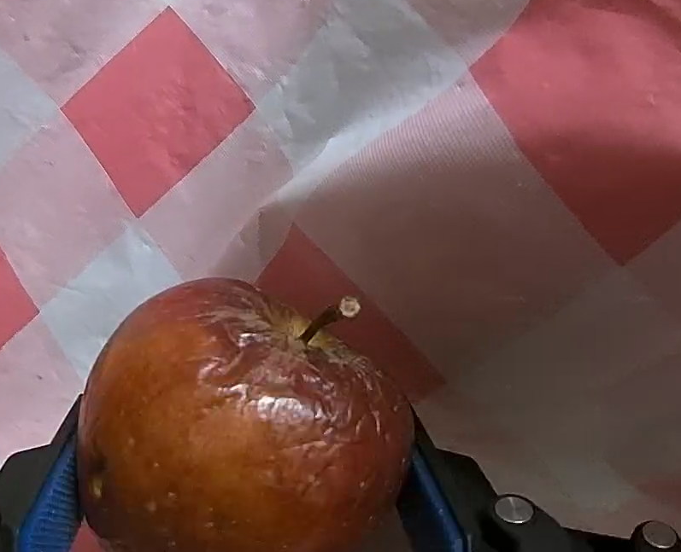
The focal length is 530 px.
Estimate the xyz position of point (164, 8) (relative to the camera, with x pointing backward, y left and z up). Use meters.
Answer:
(-0.157, 0.057, 0.092)

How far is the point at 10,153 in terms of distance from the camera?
16.3cm

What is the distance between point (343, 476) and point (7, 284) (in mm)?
162

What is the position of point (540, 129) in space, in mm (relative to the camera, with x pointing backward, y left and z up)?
(-77, -32, 23)

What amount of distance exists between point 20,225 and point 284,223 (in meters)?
0.11

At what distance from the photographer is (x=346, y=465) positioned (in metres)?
0.08

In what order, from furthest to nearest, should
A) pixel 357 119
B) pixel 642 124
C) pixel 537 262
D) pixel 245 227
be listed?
pixel 245 227 > pixel 357 119 > pixel 537 262 > pixel 642 124

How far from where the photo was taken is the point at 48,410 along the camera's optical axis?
0.17 metres

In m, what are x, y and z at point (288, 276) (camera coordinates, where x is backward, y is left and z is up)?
(-0.135, 0.013, 0.000)

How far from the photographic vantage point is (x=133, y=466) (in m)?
0.07

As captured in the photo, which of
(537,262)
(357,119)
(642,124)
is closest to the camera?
(642,124)

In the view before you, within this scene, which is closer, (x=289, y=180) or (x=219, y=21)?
(x=289, y=180)

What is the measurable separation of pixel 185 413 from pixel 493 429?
74 mm

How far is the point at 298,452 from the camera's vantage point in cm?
7.7

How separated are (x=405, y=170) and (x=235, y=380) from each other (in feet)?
0.17

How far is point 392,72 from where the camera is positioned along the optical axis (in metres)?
0.12

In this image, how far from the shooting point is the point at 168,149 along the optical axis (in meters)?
0.16

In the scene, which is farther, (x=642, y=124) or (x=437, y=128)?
(x=437, y=128)

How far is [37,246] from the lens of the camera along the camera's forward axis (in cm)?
17.2

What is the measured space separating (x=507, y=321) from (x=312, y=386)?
1.62 inches

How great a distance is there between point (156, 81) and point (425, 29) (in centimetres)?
9.6

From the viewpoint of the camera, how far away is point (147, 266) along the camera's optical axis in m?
0.17
